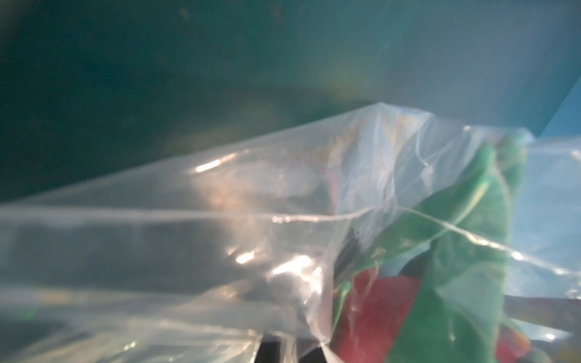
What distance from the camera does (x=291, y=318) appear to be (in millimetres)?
89
